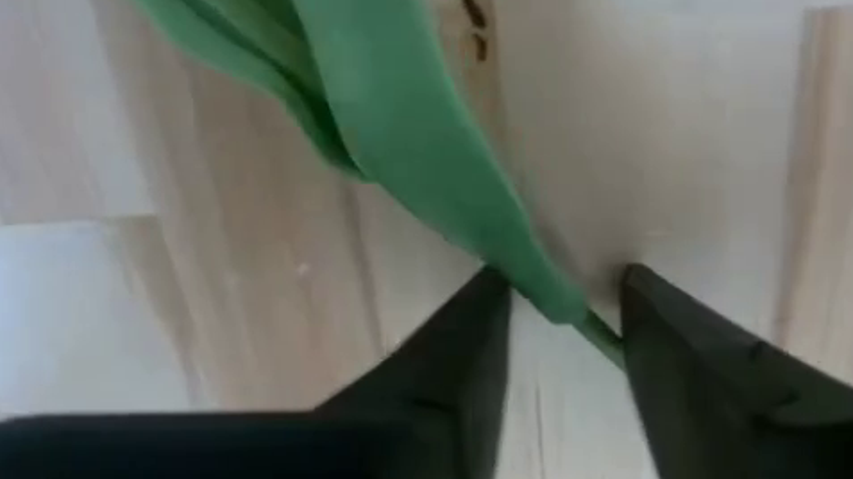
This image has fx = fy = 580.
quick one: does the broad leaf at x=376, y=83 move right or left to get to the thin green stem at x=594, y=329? Right
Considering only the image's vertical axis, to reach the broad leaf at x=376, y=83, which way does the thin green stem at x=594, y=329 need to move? Up
